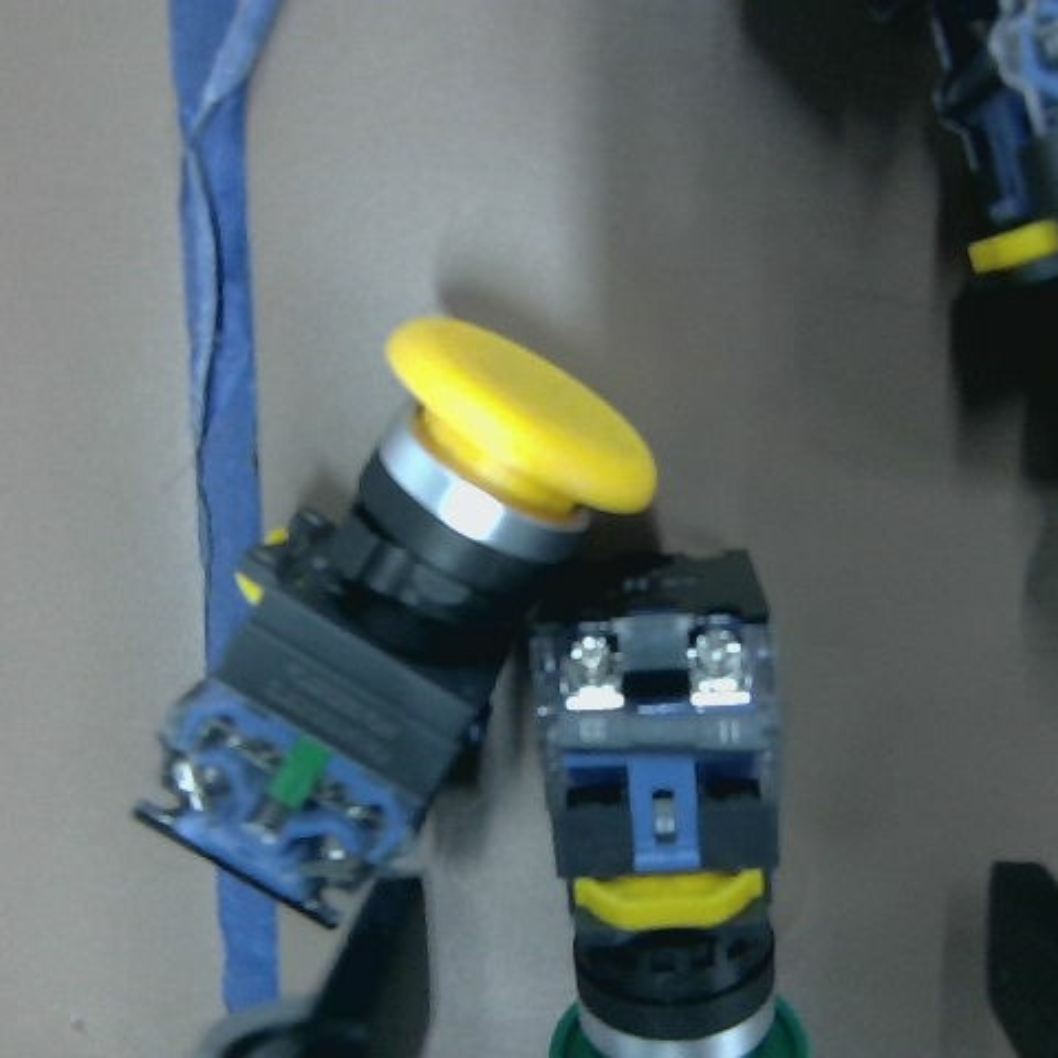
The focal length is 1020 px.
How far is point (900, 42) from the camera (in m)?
0.141
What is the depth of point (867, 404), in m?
0.152
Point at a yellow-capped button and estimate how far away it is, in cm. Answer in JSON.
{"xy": [512, 419], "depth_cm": 12.1}
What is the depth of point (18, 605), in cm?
16.3
